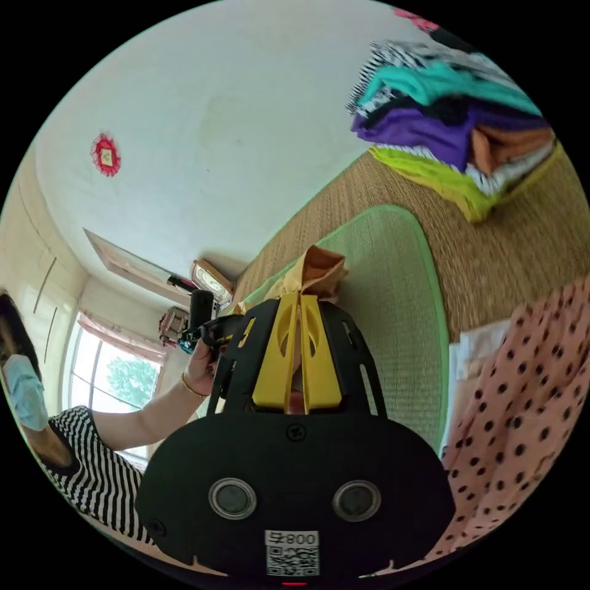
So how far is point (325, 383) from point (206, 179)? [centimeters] 75.1
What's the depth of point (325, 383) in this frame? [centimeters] 6.5
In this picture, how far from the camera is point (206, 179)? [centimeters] 50.8
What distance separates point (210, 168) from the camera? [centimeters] 46.6
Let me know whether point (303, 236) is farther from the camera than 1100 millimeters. no
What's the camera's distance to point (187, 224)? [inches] 28.6
